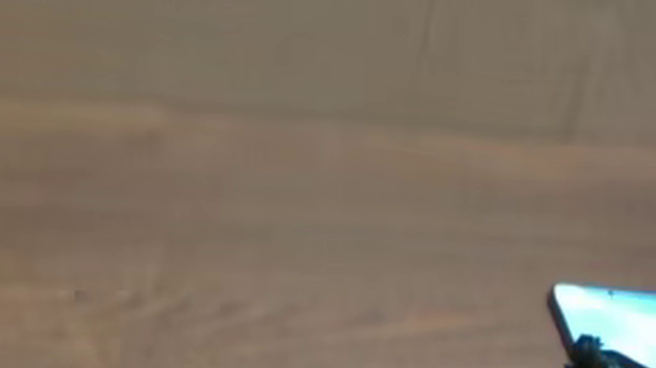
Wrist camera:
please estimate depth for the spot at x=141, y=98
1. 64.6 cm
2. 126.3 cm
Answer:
1
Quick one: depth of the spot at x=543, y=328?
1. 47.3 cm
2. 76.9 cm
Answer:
1
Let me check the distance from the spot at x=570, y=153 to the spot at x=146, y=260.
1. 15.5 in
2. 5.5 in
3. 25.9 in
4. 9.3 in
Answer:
1
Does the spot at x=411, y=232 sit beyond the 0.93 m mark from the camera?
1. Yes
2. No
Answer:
2
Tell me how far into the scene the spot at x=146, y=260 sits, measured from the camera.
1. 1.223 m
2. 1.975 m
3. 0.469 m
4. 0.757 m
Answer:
3
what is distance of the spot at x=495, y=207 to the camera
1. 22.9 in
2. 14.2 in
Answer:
1
